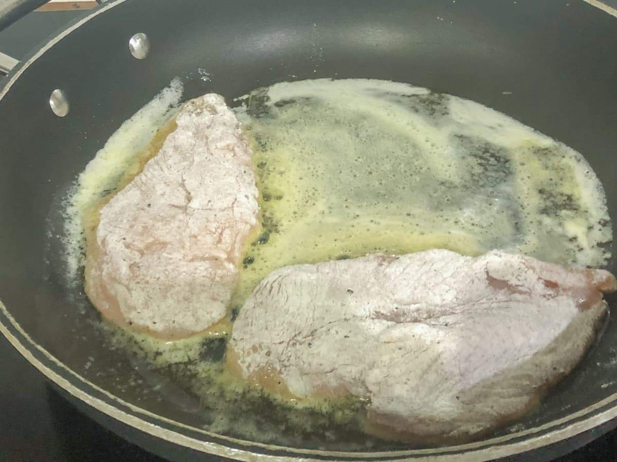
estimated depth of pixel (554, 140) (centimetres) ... 38.4
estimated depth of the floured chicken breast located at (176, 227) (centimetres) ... 32.9
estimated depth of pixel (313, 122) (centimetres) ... 39.9
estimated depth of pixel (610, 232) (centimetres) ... 34.6
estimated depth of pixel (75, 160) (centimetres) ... 36.8
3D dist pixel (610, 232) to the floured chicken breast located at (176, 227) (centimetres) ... 20.7
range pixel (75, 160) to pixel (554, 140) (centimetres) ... 25.2
